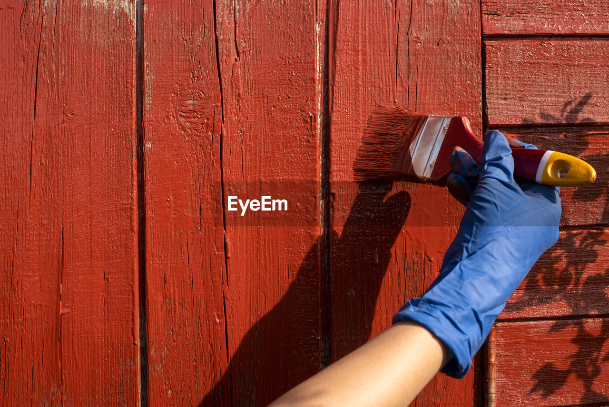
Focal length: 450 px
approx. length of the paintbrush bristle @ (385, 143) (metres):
0.08
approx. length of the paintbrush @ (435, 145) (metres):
0.21
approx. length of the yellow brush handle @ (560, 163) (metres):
0.04
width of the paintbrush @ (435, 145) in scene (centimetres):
6
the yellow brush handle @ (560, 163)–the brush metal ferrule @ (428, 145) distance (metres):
0.10
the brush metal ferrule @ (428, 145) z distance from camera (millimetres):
400
